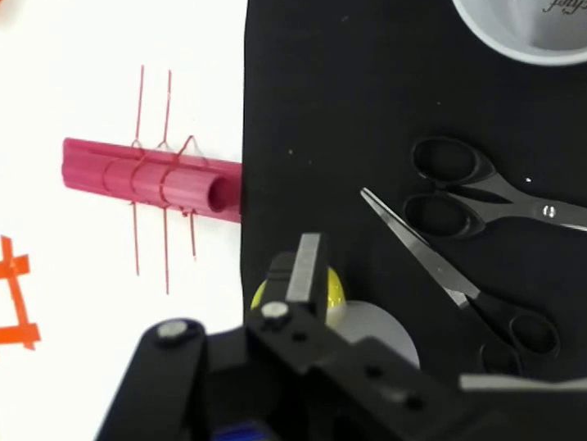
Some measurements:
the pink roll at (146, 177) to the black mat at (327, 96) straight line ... 15 cm
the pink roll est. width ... 4 cm
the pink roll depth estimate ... 43 cm
